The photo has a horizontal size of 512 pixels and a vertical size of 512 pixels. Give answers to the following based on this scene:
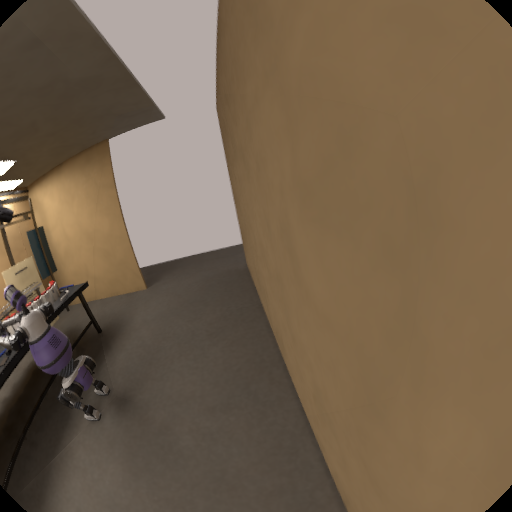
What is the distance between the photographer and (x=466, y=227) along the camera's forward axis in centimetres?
12.1

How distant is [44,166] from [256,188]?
14.174 ft

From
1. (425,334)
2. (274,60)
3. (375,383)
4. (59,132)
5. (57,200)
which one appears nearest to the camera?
(425,334)

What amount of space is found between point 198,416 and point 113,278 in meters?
3.383

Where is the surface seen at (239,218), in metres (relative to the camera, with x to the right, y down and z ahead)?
(-0.255, -0.579, 3.153)

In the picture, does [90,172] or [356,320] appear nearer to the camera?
[356,320]

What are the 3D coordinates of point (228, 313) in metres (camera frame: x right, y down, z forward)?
(-0.348, 0.727, 2.535)

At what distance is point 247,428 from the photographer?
3.601ft

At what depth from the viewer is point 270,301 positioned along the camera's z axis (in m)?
1.709

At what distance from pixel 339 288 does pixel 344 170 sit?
0.834 feet

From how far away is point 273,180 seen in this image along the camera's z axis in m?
0.764

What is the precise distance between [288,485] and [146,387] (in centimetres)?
149.1

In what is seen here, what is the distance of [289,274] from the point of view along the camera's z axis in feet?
2.847

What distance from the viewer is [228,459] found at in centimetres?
86.9

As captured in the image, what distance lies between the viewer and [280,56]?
0.350 metres

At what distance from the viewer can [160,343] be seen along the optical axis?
2115 mm

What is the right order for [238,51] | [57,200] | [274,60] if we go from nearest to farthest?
[274,60] < [238,51] < [57,200]

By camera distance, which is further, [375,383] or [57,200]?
[57,200]

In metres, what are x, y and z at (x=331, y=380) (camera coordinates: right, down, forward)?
(0.251, 0.414, 0.571)

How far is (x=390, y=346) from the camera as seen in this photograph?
270 millimetres

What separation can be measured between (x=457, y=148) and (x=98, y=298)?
505.2cm

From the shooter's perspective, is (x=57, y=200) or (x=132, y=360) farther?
(x=57, y=200)

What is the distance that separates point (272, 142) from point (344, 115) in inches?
17.14
